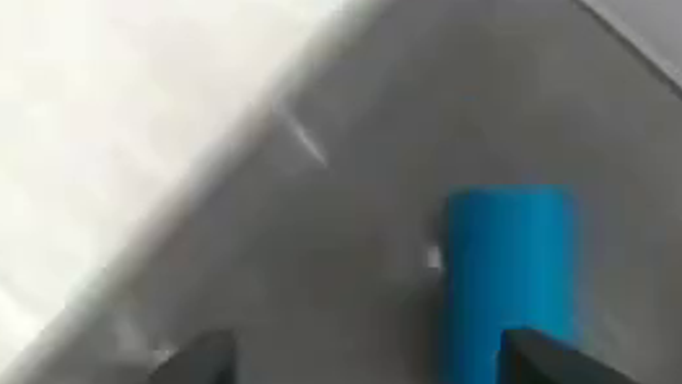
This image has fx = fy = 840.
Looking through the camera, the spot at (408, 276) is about 23.7cm away.
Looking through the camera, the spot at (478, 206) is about 20.7cm away.
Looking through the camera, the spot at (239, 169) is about 23.9cm away.
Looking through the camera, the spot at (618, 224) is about 24.0cm away.
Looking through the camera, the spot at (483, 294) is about 20.3cm away.
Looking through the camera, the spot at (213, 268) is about 23.6cm away.
